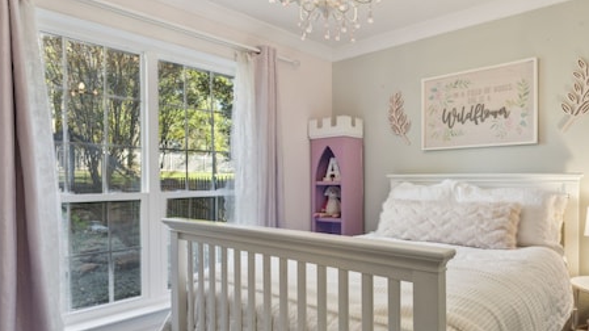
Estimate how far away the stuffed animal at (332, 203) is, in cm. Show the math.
Edge pixels: (333, 186), (332, 217)
Actual size ≈ 27.9 cm
Size in pixels = sqrt((333 - 332)^2 + (217 - 186)^2) = 31 px
Focal length ≈ 390 px
Distance from the camera = focal length * actual size / size in pixels = 390 * 27.9 / 31 = 351.0 cm
